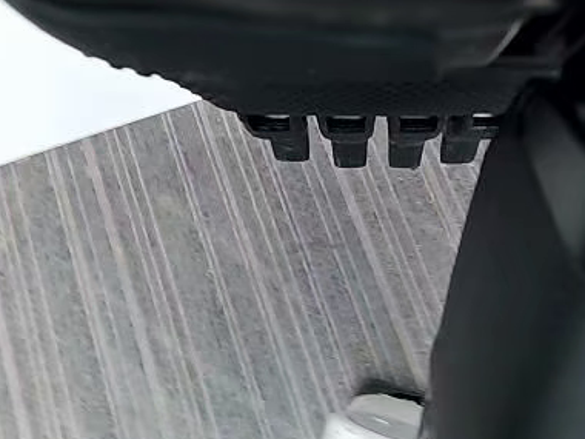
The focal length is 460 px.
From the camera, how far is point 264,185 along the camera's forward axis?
26.25 inches

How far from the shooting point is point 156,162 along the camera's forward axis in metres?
0.700

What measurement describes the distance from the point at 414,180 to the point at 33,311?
1.759ft

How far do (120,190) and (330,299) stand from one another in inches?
13.09

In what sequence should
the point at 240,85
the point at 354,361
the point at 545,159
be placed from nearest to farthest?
the point at 545,159
the point at 240,85
the point at 354,361

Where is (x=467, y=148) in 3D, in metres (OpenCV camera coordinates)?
(0.042, -0.017, 0.105)

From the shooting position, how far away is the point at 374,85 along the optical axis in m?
0.069

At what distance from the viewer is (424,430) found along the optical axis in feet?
0.291

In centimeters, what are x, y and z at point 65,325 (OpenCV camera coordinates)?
(-28.8, 13.9, 65.2)

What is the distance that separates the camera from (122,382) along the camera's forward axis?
0.614 metres

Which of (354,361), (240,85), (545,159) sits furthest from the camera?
(354,361)

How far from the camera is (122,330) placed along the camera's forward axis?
2.082 feet

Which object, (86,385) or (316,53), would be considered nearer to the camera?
(316,53)

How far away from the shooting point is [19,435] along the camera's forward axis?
0.617m

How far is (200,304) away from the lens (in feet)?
2.063

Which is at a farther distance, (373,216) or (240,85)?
(373,216)

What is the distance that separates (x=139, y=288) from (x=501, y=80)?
63.8 cm

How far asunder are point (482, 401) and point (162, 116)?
717 millimetres

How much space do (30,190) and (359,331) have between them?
1.631 feet

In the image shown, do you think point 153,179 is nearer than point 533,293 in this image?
No

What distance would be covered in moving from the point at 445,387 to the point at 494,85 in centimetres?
4.7

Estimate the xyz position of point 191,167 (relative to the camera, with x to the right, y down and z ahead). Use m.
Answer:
(-0.138, -0.074, 0.691)

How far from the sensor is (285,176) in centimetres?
66.6
